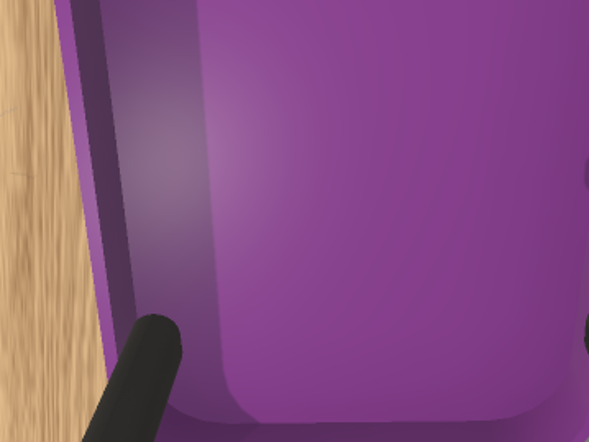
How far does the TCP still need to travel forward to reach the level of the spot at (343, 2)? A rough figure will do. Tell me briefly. Roughly 85 mm.
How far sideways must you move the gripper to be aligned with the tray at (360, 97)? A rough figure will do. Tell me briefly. 5 mm to the left, approximately.
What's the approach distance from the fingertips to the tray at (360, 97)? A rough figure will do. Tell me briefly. Approx. 85 mm.
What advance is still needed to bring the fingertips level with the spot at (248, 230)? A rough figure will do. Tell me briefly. 85 mm forward.
